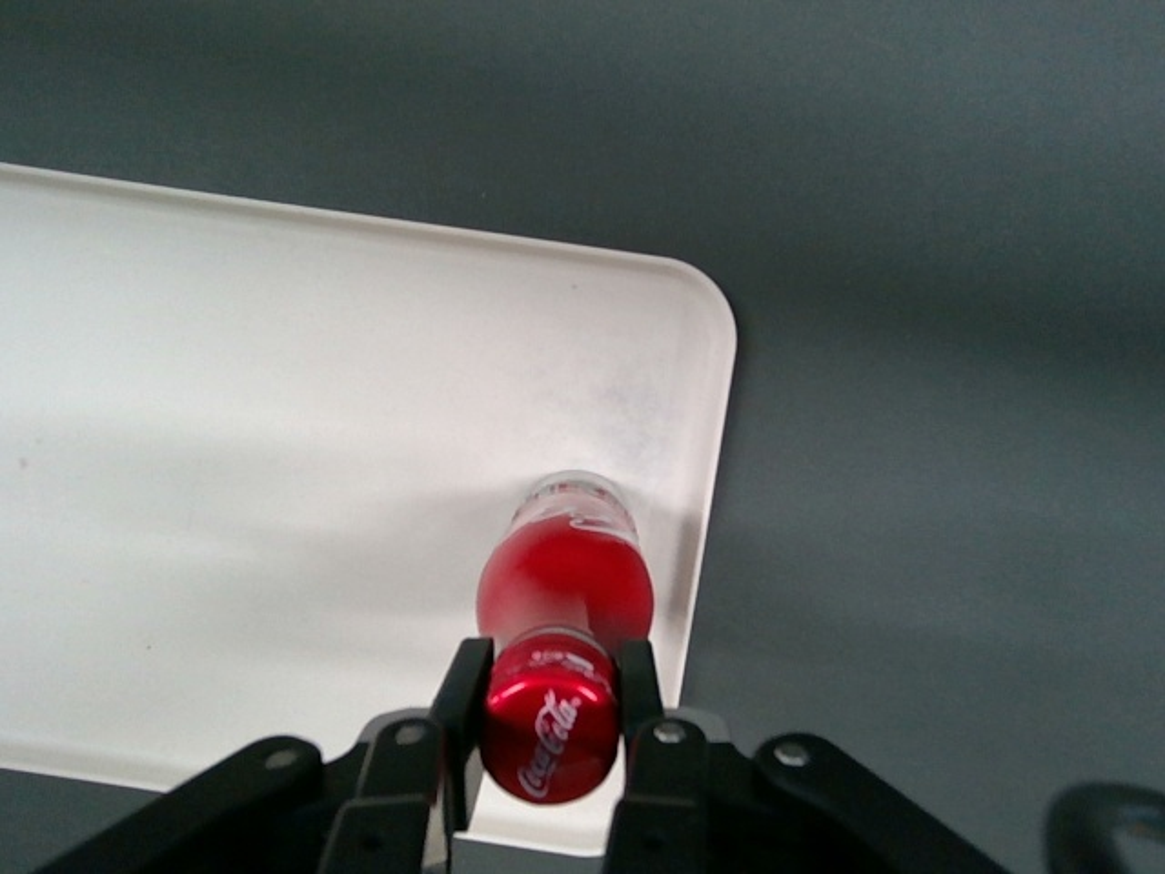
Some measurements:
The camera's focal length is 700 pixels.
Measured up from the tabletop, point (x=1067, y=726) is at 0 mm.
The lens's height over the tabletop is 309 mm.
